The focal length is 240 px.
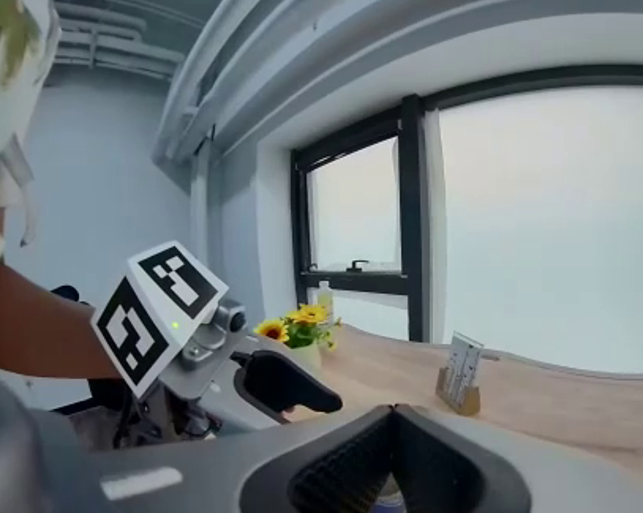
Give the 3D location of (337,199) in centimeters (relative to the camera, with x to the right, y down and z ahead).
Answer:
(8.8, -34.5, 145.7)

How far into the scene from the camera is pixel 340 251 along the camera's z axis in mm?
1470

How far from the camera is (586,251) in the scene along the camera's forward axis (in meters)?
0.510

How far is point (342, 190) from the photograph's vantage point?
142.0 cm

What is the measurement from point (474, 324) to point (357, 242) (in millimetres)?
769

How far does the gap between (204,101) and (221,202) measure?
82.6 centimetres

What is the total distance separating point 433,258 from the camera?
3.224 feet

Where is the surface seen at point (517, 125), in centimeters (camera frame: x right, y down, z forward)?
(72.7, -56.3, 69.0)

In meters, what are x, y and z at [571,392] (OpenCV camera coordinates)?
(0.508, 0.283, 0.270)

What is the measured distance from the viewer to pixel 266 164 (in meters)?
1.579

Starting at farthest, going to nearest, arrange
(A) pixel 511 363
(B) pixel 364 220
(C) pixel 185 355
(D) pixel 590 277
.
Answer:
(B) pixel 364 220
(D) pixel 590 277
(A) pixel 511 363
(C) pixel 185 355

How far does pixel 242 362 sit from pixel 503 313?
3.252 ft

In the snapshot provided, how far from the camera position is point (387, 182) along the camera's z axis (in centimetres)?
117.0

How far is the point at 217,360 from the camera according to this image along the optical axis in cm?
16.5

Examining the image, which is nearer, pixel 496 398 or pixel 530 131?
pixel 496 398

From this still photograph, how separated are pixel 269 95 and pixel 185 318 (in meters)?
1.608

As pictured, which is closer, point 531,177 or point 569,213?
point 569,213

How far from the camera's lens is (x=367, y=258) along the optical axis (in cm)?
131.3

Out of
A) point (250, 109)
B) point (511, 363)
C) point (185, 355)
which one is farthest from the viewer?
point (250, 109)

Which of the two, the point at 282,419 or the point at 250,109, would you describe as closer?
the point at 282,419

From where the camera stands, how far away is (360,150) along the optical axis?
4.227ft

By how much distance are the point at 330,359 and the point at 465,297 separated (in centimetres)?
65.0

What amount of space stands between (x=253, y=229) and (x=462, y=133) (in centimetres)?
129.3
